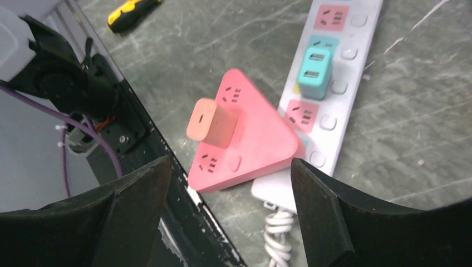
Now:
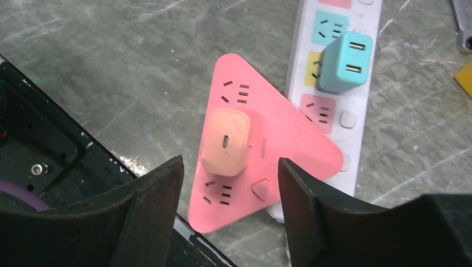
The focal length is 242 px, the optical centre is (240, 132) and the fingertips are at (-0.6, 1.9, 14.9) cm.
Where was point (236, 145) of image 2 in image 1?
[206, 121]
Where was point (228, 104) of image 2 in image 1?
[225, 103]
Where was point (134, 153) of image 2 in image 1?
[175, 138]
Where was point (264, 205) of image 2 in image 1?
[235, 176]
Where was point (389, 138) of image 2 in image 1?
[387, 149]
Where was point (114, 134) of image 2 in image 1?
[167, 124]
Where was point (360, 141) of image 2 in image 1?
[340, 142]
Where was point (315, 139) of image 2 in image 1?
[277, 129]
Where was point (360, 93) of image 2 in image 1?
[343, 100]
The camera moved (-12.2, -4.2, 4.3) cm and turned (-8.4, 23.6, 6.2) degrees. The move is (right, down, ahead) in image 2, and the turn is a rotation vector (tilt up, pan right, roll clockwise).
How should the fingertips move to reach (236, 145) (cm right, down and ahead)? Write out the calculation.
Match in image 1: (206, 121)
Lens distortion: small
Corrected for the turn = (206, 121) rotated by (8.4, -23.6, -6.2) degrees = (86, 90)
Shift in x = 86 − 236 = -150 px
Pixels from centre = 86 − 240 = -154 px
Depth = (focal length × move right − pixels from centre × move ahead) ÷ shift = (242 × (-12.2) − (-154) × 4.3) ÷ (-150) = (-2952.4 − (-662.2)) ÷ (-150) = -2290.2 ÷ (-150) = 15.3 cm
Right of the camera = (x − centre x) × depth ÷ focal length = (236 − 240) × 15.3 ÷ 242 = -0.3 cm
Down from the camera = (y − centre y) × depth ÷ focal length = (145 − 132) × 15.3 ÷ 242 = 0.8 cm
Offset = (right, down, depth) − fingertips = (-0.3, 0.8, 15.3) − (-0.6, 1.9, 14.9) = (0.3, -1.1, 0.4) cm
Would the fingertips close on that exact spot? maybe
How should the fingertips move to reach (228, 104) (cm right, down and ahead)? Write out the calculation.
Match in image 1: (225, 103)
Lens distortion: small
Corrected for the turn = (225, 103) rotated by (8.4, -23.6, -6.2) degrees = (108, 68)
Shift in x = 108 − 228 = -120 px
Pixels from centre = 108 − 240 = -132 px
Depth = (focal length × move right − pixels from centre × move ahead) ÷ shift = (242 × (-12.2) − (-132) × 4.3) ÷ (-120) = (-2952.4 − (-567.6)) ÷ (-120) = -2384.8 ÷ (-120) = 19.9 cm
Right of the camera = (x − centre x) × depth ÷ focal length = (228 − 240) × 19.9 ÷ 242 = -1.0 cm
Down from the camera = (y − centre y) × depth ÷ focal length = (104 − 132) × 19.9 ÷ 242 = -2.3 cm
Offset = (right, down, depth) − fingertips = (-1.0, -2.3, 19.9) − (-0.6, 1.9, 14.9) = (-0.4, -4.2, 5.0) cm
Would the fingertips close on that exact spot? no
